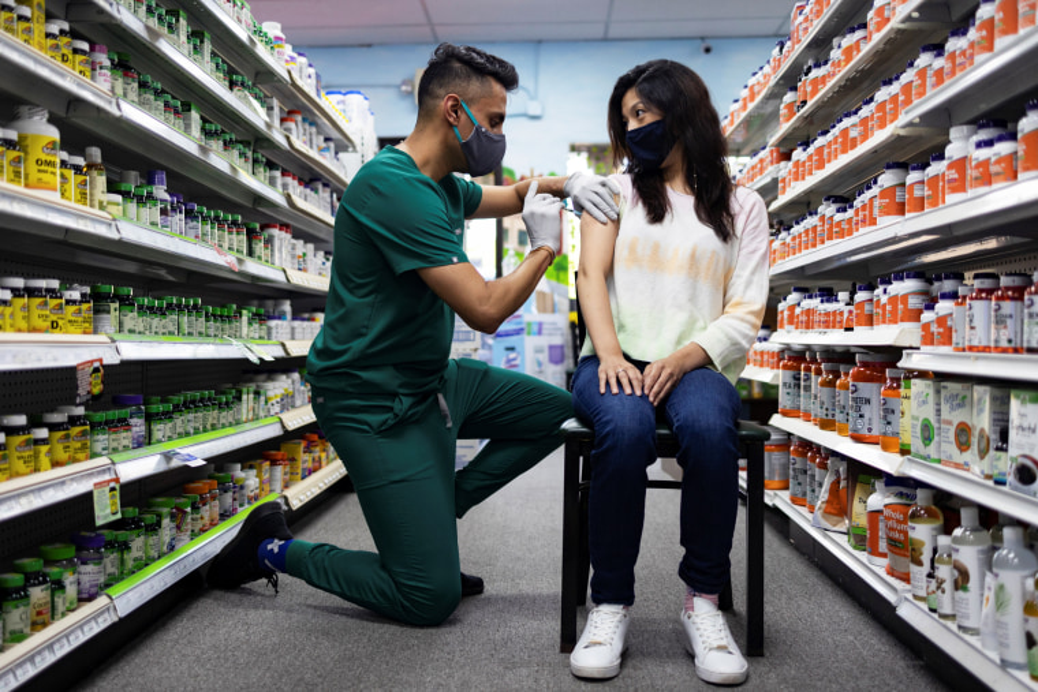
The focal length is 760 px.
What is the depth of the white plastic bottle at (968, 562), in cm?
170.9
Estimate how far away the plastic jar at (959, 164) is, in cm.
182.6
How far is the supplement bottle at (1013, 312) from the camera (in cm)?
160.0
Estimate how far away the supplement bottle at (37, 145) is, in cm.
173.3
